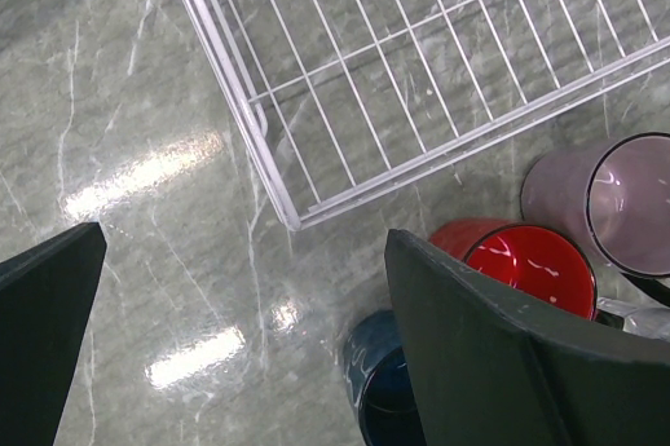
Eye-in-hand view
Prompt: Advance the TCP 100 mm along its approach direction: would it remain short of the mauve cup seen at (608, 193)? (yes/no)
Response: Yes.

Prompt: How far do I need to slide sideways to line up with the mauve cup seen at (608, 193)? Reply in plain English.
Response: Around 275 mm right.

